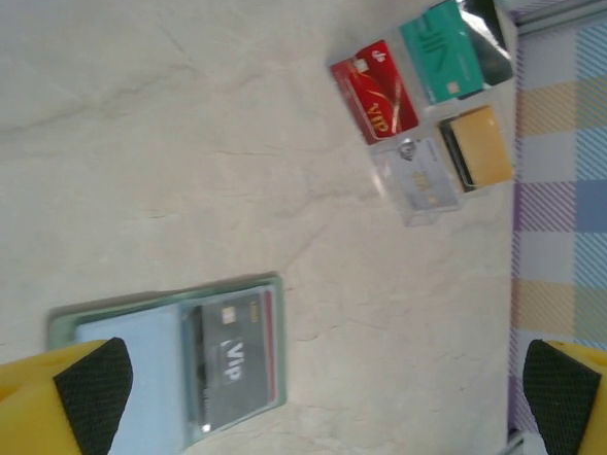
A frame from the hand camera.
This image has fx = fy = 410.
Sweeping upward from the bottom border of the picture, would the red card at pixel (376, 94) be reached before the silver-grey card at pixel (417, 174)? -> no
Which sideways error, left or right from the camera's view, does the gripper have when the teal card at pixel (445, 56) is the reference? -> left
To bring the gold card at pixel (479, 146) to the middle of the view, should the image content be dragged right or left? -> left
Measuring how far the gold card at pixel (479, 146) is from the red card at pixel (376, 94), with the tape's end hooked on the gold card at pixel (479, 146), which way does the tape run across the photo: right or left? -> left
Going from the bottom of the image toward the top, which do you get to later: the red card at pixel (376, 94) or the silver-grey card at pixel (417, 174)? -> the red card
